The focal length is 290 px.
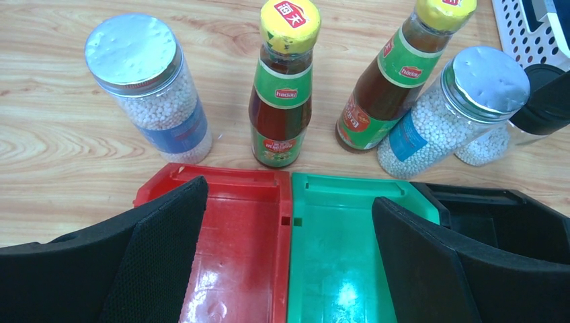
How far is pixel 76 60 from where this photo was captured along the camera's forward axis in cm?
34.6

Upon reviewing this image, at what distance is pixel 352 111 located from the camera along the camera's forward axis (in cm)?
27.7

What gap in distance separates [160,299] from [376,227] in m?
0.101

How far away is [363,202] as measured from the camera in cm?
29.5

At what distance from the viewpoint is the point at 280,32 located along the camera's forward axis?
0.148m

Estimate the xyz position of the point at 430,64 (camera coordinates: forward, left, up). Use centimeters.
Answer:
(20.2, -9.8, 7.0)

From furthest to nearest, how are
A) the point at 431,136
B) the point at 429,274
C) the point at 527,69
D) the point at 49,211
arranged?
the point at 49,211, the point at 527,69, the point at 431,136, the point at 429,274

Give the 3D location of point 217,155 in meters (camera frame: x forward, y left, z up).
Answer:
(0.321, 0.080, 0.010)

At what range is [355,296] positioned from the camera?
0.930 feet

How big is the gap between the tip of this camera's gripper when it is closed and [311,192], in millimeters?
126

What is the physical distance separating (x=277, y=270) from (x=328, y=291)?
96 millimetres

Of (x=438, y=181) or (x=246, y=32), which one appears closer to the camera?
(x=438, y=181)

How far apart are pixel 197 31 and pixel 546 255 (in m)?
0.448

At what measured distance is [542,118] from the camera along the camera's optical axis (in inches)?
9.55

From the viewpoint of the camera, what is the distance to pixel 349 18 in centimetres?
40.6

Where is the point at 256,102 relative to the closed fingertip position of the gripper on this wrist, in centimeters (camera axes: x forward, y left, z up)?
(6.6, 2.4, 6.4)

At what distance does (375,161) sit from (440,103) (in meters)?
0.127

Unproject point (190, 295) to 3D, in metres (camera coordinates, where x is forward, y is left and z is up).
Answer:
(0.271, 0.094, -0.123)

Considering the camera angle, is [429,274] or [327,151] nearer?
[429,274]

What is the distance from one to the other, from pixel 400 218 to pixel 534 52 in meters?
0.381

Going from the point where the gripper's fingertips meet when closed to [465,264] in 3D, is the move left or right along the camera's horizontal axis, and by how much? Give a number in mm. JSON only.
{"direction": "right", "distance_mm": 46}

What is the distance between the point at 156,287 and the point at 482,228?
0.335 meters

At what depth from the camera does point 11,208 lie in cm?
28.4

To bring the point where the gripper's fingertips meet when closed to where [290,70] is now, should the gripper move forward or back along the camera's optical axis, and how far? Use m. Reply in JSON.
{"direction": "forward", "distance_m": 0.024}

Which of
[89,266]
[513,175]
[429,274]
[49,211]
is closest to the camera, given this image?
[89,266]

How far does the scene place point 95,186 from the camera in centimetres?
29.8

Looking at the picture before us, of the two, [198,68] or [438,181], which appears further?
[198,68]
